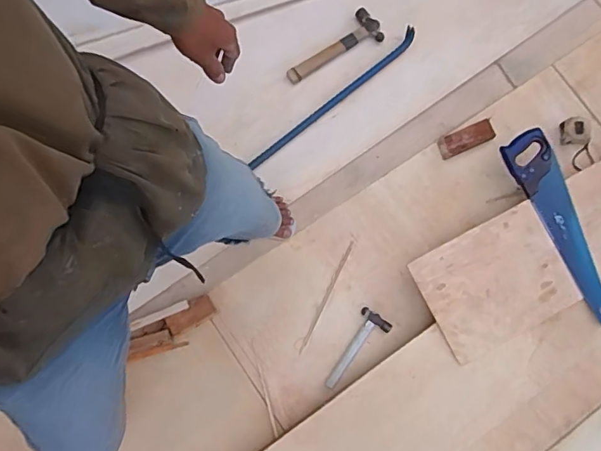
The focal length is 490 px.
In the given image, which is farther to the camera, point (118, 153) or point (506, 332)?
point (506, 332)

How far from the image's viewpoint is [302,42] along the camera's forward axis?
143.2 cm

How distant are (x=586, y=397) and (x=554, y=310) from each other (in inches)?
11.61

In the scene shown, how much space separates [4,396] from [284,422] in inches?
33.53

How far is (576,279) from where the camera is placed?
4.050 feet

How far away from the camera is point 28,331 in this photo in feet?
1.532

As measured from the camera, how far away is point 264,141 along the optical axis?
1.376 metres

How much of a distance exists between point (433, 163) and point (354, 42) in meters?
0.430

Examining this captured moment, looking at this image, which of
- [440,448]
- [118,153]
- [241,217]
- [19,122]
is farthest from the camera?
[440,448]

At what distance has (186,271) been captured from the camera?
1.346 meters

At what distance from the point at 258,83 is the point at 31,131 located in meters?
1.205

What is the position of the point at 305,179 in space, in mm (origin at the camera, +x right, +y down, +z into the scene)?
(18, -132, 1372)

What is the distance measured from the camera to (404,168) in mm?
1393

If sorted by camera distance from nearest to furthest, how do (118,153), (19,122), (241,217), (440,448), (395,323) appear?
(19,122) < (118,153) < (241,217) < (440,448) < (395,323)

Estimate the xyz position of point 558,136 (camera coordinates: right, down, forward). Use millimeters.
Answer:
(775, -266, 1408)

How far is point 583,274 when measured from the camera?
48.57 inches

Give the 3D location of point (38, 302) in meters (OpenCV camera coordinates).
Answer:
(-0.233, 0.069, 0.453)

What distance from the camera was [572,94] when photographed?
1.421 m

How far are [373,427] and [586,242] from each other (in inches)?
28.96

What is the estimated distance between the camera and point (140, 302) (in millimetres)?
1327

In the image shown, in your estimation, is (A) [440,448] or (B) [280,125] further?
(B) [280,125]

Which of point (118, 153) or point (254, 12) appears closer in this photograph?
point (118, 153)

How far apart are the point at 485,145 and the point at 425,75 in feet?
0.885
